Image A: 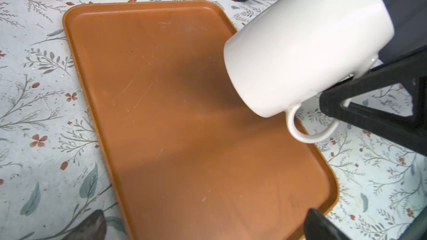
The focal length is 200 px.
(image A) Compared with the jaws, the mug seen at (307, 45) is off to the right.
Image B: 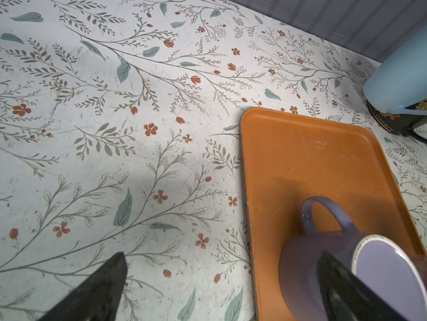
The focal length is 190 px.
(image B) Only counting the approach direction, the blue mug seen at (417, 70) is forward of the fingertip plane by 21.7 cm.
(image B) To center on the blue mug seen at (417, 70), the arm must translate right.
